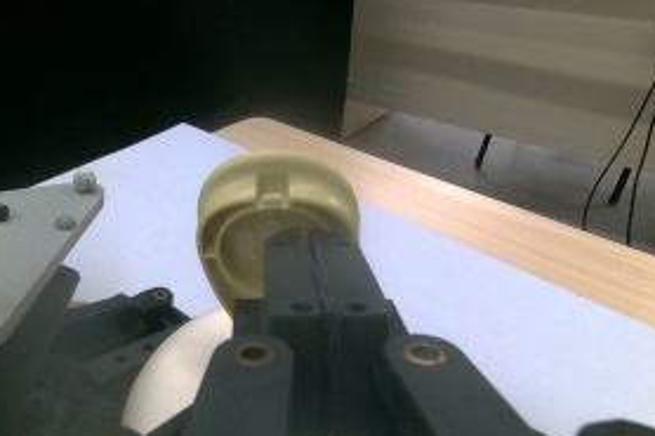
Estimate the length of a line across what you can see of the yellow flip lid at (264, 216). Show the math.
Physical size: about 3.5 cm
Endpoints: (201, 253), (340, 174)
Apparent size = sqrt((340 - 201)^2 + (253 - 174)^2) = 160 px
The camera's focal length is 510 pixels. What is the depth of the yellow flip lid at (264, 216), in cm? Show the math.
Depth = focal length * physical size / apparent size = 510 * 3.5 / 160 = 11.2 cm
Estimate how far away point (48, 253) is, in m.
0.102
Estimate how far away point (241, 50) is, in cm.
100.1
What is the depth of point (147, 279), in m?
0.339
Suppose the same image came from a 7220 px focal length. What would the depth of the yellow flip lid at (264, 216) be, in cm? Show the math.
Depth = focal length * physical size / apparent size = 7220 * 3.5 / 160 = 157.9 cm
